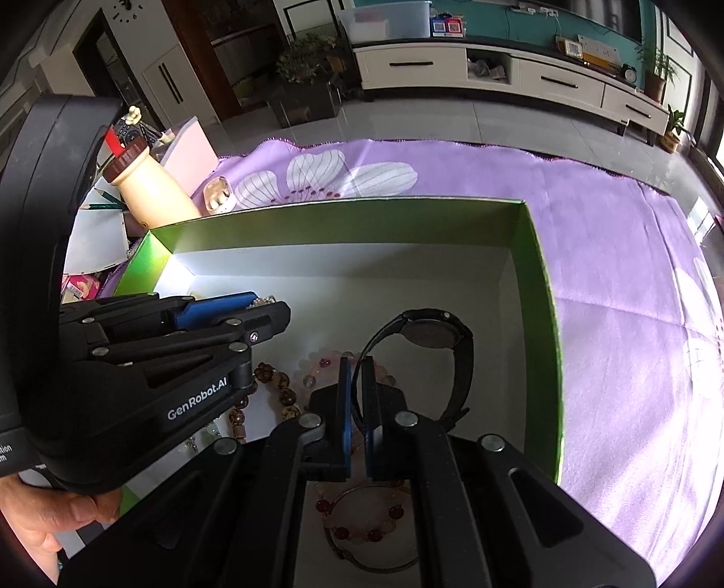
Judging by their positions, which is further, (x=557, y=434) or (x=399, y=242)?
(x=399, y=242)

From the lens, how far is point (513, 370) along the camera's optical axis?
0.127m

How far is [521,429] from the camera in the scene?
9.9 cm

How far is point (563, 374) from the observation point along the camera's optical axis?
0.073 meters

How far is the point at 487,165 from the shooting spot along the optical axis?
24.2 cm

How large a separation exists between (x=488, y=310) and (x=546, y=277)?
0.242 ft

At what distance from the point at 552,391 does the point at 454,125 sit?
1.376 m

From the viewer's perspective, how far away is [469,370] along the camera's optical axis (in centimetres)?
13.0

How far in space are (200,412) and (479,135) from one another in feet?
4.436

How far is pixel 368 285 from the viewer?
19.1 cm

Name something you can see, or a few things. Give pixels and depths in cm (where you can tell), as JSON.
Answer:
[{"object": "black wristwatch", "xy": [430, 335], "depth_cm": 13.5}, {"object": "red bead bracelet", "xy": [362, 529]}, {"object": "box", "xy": [539, 272], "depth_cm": 9.9}]

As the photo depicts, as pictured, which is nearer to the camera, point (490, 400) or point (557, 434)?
point (557, 434)

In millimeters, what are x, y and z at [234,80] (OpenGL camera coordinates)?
(-1272, 2205, -2025)

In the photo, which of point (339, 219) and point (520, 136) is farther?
point (520, 136)

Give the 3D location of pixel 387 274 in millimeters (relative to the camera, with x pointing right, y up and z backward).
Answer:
(20, 13, -187)

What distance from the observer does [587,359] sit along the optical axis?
132 mm

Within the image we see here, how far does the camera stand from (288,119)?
138.7 cm

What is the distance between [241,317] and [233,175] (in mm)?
285
